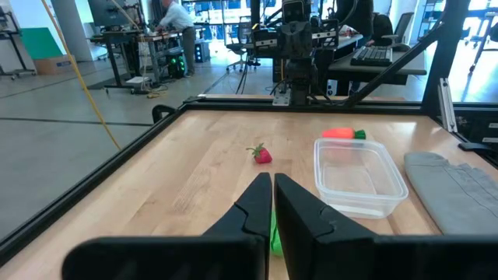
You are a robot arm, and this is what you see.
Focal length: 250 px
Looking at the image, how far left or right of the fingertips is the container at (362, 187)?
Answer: Approximately 177 millimetres right.
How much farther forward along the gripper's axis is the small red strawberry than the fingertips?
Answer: Estimated 373 millimetres.
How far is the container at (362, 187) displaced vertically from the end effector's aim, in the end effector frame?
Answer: A correction of 162 millimetres down.
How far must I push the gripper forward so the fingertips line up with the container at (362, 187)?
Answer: Roughly 276 millimetres.
